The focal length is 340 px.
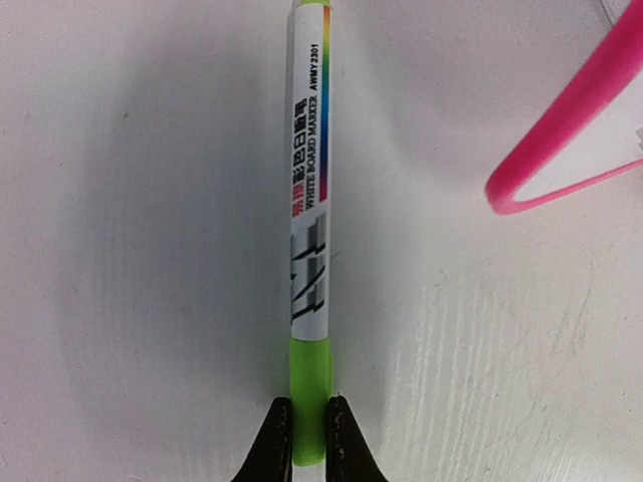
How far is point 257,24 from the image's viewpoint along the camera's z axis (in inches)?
3.68

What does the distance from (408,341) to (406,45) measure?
0.097 metres

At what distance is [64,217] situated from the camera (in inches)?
3.46

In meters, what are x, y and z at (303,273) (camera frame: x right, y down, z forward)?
(-0.002, 0.009, 0.083)

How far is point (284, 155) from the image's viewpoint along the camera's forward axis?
0.096m

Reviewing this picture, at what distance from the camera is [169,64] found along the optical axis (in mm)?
90

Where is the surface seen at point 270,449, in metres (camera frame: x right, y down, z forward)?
(-0.009, 0.048, 0.065)

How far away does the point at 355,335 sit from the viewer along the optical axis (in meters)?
0.100

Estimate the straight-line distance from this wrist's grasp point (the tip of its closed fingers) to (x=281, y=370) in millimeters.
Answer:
15

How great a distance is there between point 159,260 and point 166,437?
61 mm

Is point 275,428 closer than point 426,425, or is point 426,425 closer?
point 275,428

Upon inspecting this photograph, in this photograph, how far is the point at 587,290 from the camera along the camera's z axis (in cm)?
11.3

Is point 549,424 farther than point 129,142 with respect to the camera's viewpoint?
Yes

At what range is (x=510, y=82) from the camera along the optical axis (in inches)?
4.15

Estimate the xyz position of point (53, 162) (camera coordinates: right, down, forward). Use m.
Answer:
(-0.083, -0.023, 0.087)

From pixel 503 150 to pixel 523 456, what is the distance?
13.5cm

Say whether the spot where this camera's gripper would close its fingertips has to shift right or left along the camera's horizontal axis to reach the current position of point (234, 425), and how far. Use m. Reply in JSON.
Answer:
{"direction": "left", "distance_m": 0.025}

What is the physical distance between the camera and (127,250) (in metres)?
0.091

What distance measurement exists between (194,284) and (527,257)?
114mm

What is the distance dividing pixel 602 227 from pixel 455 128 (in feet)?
0.288

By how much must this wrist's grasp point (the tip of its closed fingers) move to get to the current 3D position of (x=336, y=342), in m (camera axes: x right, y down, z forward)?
(0.007, -0.019, 0.006)

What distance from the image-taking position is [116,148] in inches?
3.52

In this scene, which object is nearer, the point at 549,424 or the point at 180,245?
the point at 180,245

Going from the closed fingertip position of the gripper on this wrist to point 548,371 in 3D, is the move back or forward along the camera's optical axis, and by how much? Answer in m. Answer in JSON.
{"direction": "forward", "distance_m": 0.018}

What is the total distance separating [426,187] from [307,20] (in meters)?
0.061
